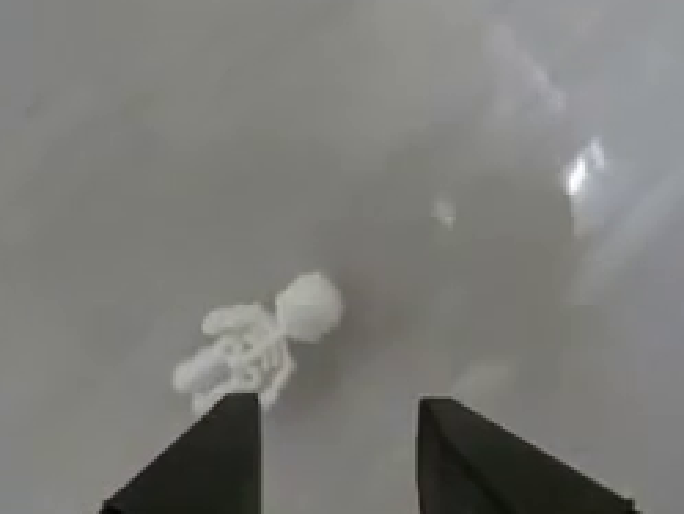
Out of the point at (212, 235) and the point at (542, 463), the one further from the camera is the point at (212, 235).
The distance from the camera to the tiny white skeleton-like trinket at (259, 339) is 17 centimetres.
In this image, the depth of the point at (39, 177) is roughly 17 centimetres.
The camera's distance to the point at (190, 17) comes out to 17 centimetres.
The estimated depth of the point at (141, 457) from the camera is 18 centimetres.
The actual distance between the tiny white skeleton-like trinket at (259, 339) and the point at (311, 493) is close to 4 centimetres.
